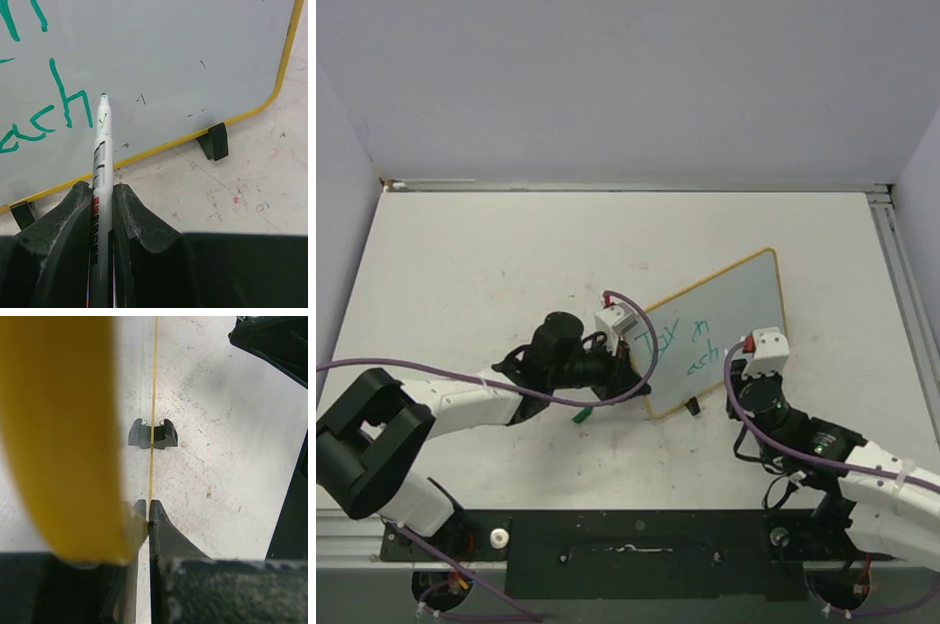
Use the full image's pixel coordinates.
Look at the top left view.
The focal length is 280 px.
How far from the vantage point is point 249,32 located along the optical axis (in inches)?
6.68

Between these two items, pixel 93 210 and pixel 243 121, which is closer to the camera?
pixel 93 210

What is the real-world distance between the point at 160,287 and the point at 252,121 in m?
0.246

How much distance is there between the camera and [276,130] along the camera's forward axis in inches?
10.56

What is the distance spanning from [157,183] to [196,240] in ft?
0.685

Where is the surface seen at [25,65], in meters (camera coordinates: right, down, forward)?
(-0.069, -0.048, 0.141)

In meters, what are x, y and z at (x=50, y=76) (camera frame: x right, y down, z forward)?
(-0.059, -0.044, 0.151)

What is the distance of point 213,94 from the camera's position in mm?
200

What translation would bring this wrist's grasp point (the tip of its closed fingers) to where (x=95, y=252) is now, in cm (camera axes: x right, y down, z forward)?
(0.5, 2.0, -4.1)

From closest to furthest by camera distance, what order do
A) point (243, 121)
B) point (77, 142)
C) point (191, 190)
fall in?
point (77, 142)
point (191, 190)
point (243, 121)

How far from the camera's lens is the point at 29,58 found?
0.140 metres

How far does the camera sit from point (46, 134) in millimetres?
175

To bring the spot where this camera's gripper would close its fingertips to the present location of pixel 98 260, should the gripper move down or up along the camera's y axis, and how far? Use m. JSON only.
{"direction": "down", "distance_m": 0.022}

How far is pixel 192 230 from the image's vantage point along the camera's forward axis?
0.234m

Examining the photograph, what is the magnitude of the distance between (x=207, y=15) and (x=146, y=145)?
3.89 inches

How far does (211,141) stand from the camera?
232mm

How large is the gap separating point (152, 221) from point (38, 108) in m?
0.110

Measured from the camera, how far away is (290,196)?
252mm

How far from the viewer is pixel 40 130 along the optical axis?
17.1 cm

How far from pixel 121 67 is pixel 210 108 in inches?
3.04

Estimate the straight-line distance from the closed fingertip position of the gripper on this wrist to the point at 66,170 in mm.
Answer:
68

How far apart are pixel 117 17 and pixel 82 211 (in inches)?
4.00

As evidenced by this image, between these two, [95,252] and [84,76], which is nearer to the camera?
[95,252]

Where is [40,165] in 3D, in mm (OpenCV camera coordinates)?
(-82, 9, 190)

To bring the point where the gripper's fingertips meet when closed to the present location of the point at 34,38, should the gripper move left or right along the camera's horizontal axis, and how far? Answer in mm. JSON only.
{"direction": "left", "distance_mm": 33}

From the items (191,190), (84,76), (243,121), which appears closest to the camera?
(84,76)
